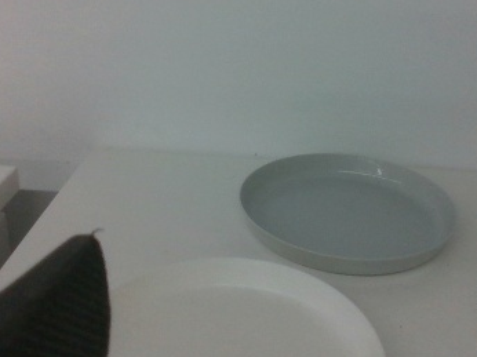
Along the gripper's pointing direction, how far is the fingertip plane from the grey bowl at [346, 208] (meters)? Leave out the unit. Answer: 0.386
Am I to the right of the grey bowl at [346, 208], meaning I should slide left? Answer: no
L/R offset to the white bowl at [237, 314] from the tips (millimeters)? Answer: left 31
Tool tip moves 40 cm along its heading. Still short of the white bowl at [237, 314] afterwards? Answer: no
